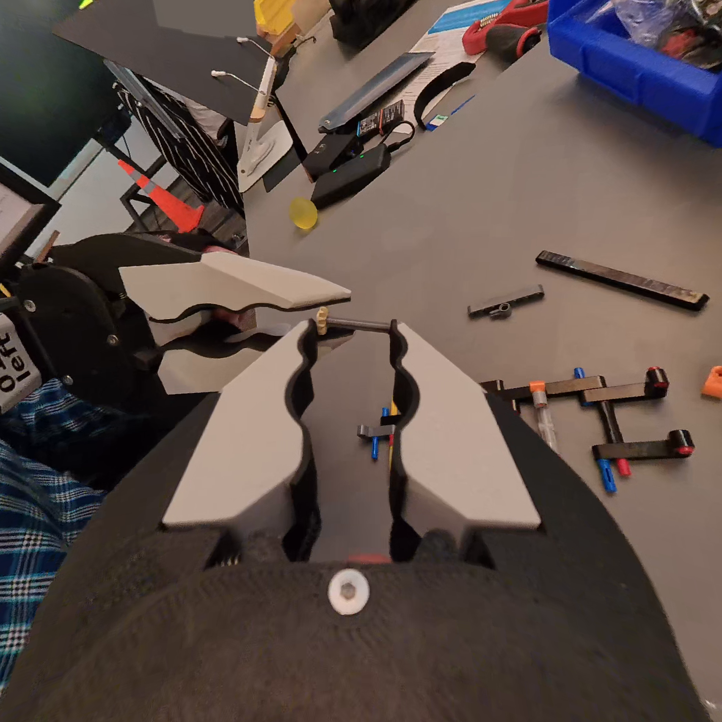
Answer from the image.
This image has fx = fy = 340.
viewer distance to the black beam assembly near (606, 411): 20 cm
depth of the thin dark axle near (358, 324): 15 cm
viewer distance to the surface at (404, 107): 54 cm
